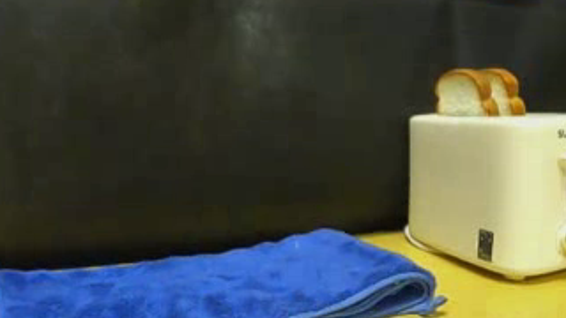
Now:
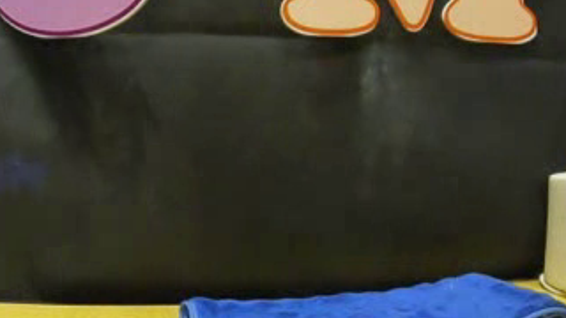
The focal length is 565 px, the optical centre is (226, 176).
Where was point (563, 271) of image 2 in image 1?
[428, 223]
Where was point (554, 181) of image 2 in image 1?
[415, 123]
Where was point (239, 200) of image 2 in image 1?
[54, 157]
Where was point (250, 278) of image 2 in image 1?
[73, 242]
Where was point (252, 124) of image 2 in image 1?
[63, 71]
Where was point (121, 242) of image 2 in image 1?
out of view
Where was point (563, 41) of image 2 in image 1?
out of view
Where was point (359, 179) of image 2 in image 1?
[188, 128]
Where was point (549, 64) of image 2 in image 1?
out of view
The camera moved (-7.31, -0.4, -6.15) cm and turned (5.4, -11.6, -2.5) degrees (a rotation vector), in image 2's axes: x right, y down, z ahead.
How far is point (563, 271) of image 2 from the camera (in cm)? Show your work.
In image 1: (428, 223)
Lens distortion: too large to triangulate
Depth ≈ 58.8 cm
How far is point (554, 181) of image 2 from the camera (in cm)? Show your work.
In image 1: (415, 123)
Lens distortion: too large to triangulate
Depth ≈ 61.8 cm
